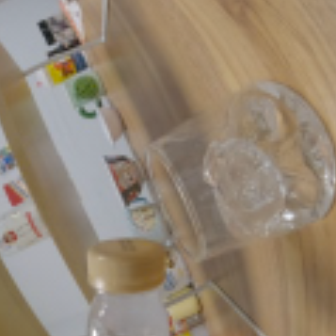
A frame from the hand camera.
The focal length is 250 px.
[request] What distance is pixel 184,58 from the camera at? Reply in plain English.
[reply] Estimated at 19.8 cm.
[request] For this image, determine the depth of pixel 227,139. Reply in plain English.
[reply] About 10.2 cm from the camera.
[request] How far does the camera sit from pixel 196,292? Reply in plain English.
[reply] Approximately 40.6 cm.
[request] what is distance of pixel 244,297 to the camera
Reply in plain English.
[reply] Roughly 28.3 cm from the viewpoint.
